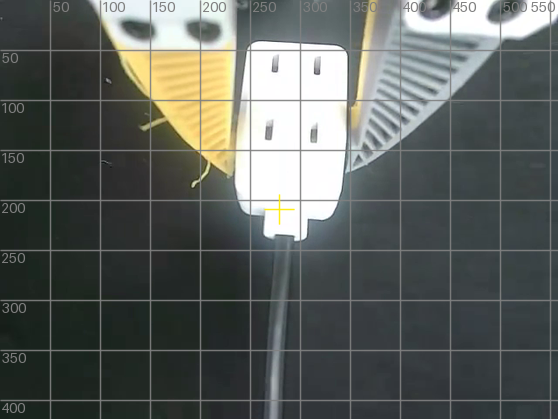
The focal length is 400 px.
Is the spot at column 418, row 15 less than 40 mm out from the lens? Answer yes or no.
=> No.
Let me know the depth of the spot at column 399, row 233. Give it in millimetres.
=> 173
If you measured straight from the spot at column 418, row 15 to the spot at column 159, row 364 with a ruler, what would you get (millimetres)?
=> 142
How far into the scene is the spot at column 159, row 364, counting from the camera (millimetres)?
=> 151
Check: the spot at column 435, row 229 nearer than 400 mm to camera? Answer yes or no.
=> Yes.
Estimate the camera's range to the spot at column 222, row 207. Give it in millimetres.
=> 182
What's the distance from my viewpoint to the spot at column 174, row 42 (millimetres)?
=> 77
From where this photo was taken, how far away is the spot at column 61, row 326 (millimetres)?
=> 159
